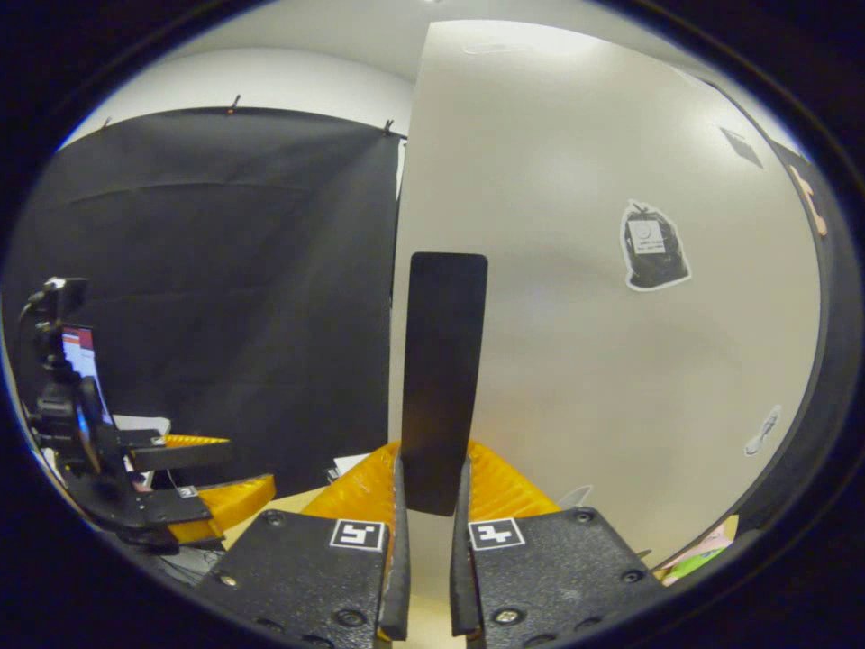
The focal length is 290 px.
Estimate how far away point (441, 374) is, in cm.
12.5
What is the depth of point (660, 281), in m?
0.110
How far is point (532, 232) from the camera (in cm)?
13.7
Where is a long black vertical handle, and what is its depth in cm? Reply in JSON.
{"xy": [446, 273], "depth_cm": 12.1}
